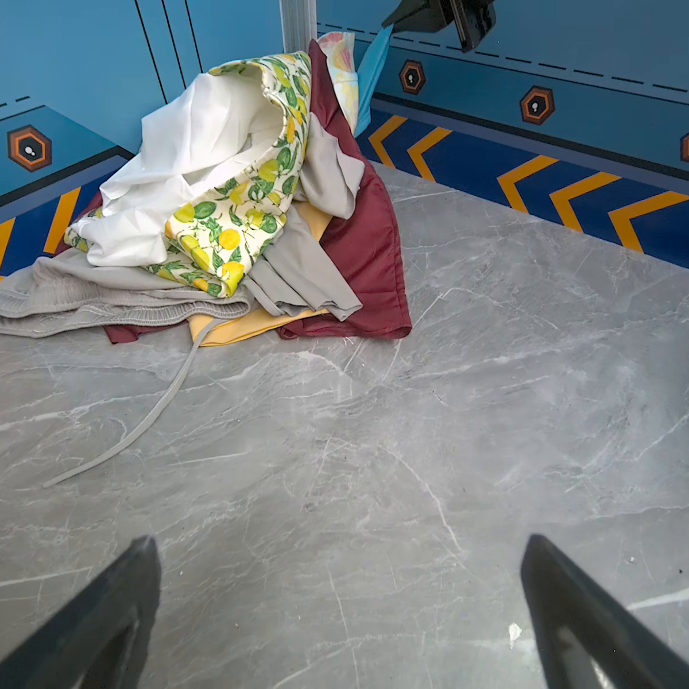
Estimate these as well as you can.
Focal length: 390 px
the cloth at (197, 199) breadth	10.2 in
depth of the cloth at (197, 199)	15.1 in
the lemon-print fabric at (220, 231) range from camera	15.0 in
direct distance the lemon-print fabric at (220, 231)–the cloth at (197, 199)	1.5 in
